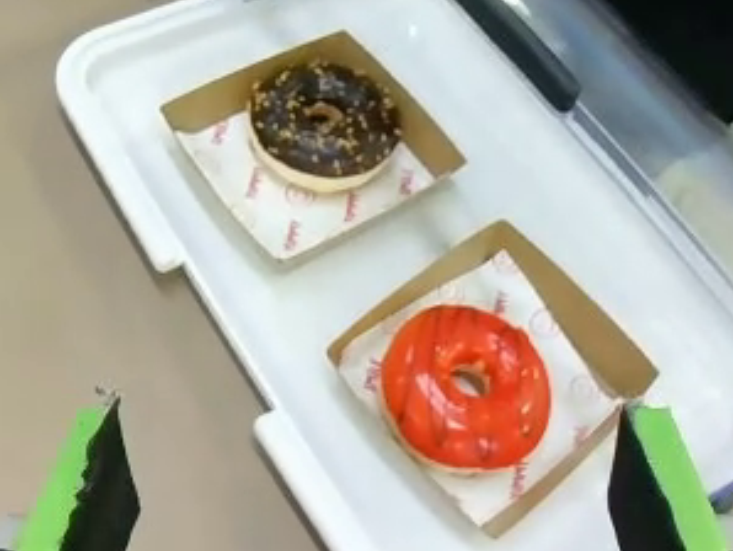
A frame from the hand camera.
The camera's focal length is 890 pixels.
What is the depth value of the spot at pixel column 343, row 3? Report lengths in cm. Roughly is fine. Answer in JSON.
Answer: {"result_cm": 61}
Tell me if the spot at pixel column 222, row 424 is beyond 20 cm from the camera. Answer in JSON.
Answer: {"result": true}
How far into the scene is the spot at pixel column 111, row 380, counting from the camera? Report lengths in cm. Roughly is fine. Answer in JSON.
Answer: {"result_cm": 46}
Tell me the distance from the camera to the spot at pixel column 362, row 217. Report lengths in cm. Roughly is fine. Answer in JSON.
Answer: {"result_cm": 53}
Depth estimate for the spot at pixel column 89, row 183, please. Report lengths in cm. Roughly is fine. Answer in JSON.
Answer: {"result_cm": 52}
